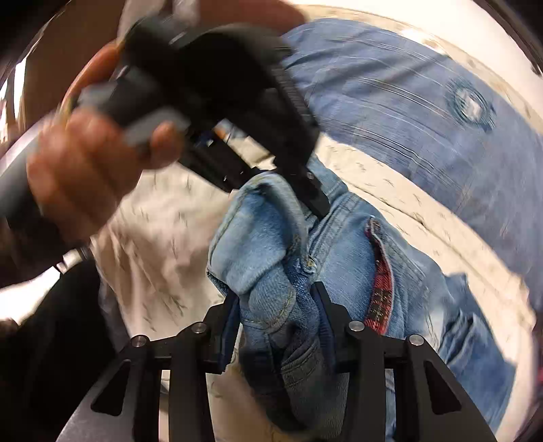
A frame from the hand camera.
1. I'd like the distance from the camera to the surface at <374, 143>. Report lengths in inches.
Roughly 17.7 inches
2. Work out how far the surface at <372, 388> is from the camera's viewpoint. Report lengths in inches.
Roughly 1.8 inches
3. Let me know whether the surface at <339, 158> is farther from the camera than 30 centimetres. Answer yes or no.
Yes
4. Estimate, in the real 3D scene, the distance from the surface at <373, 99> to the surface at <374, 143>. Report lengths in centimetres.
Roughly 12.3 centimetres
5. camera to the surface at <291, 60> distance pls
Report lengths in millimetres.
Roughly 502 millimetres
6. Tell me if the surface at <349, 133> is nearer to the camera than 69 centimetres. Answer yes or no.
Yes
